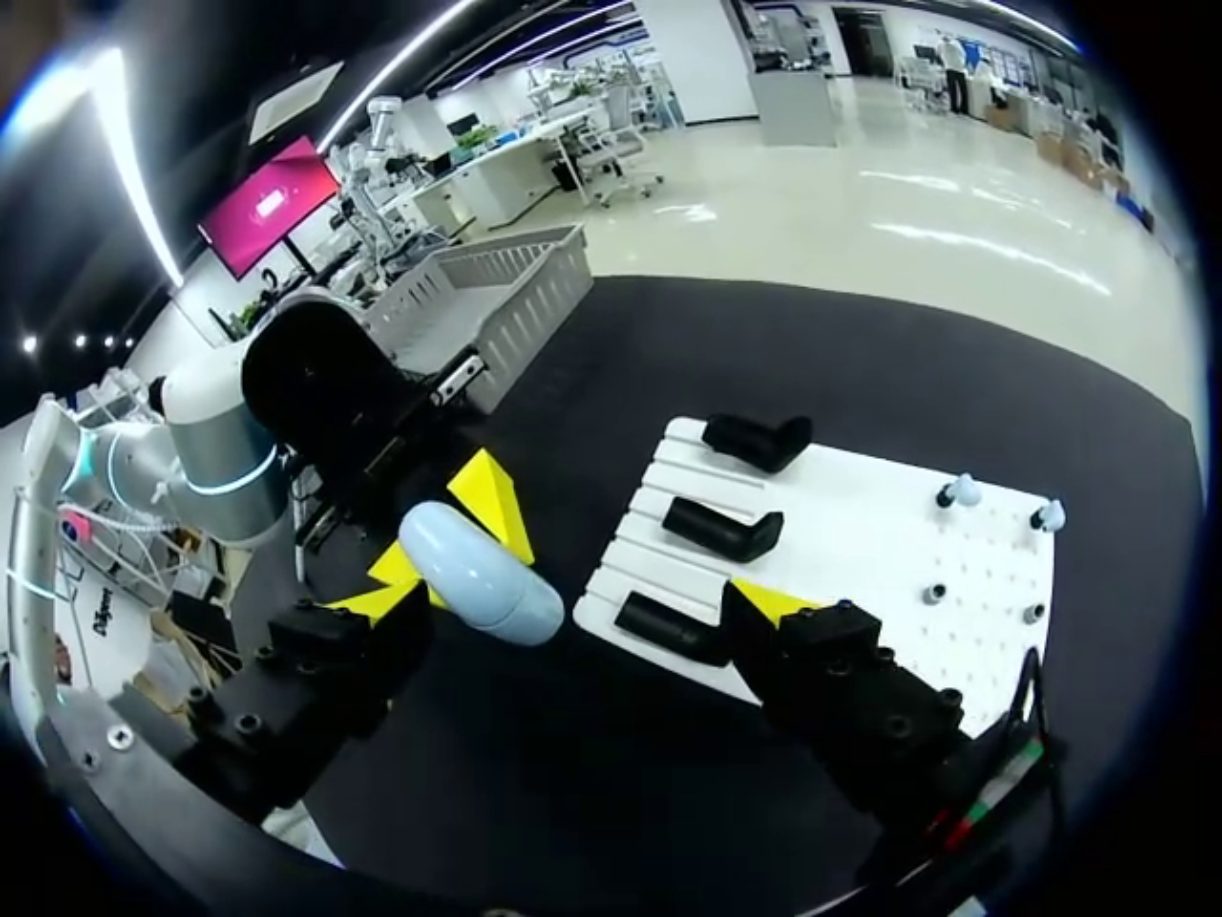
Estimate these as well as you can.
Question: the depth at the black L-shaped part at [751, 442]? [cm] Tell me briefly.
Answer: Roughly 22.4 cm.

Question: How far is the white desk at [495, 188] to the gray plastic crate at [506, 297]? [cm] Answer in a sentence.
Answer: I get 380.4 cm.

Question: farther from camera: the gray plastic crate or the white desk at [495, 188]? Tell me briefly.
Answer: the white desk

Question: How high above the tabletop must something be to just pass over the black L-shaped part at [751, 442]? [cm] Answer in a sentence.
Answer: It reaches 4.1 cm.

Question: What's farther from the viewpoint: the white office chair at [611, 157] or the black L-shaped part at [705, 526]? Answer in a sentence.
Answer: The white office chair, it's more distant.

